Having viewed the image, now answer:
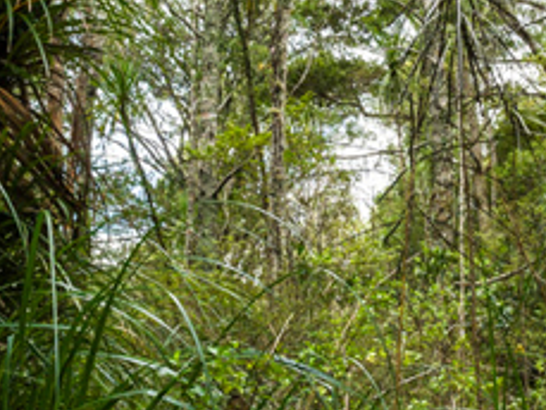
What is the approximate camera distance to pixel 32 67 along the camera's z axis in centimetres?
217

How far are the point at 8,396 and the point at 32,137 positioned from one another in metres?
0.64

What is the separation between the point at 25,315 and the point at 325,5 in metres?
13.6

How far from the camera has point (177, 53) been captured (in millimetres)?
2849

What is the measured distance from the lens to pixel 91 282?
2090 mm

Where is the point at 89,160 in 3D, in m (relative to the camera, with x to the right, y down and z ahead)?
(-0.42, -0.11, 2.23)

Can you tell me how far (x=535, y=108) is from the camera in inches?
152

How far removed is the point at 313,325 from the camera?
3.63 metres

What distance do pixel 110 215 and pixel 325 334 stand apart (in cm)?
164

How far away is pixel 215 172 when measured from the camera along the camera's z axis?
7952mm

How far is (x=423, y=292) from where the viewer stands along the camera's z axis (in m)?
3.79

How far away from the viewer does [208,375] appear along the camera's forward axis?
1.89 m

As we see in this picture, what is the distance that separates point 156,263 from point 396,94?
1.06 m

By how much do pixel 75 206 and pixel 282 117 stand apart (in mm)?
5819

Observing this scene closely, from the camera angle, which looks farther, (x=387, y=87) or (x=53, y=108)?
(x=387, y=87)

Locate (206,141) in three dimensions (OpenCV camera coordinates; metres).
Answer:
(-0.64, -0.66, 9.53)

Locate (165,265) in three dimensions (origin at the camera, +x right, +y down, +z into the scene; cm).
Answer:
(-26, 15, 238)

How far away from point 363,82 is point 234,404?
13563mm

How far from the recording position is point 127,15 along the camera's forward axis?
2417mm
